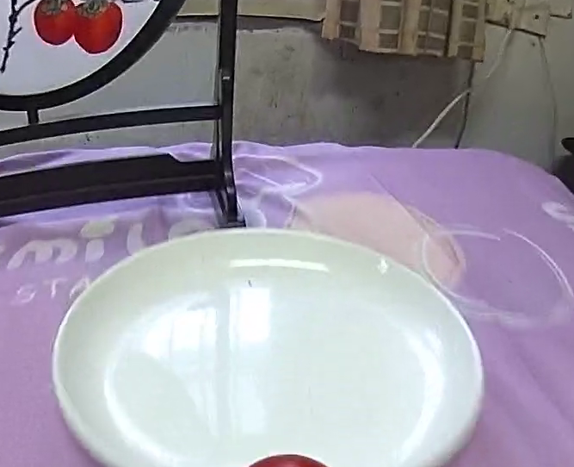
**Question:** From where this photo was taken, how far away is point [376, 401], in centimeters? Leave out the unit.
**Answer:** 30.1

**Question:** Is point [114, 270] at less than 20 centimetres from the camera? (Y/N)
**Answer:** N.

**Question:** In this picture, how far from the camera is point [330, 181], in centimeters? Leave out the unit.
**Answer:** 56.4

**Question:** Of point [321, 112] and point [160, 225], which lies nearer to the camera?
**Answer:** point [160, 225]

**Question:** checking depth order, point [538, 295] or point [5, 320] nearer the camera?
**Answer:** point [5, 320]

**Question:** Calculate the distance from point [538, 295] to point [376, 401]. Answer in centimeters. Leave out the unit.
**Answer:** 20.6

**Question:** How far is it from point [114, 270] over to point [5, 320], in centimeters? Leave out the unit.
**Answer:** 9.2

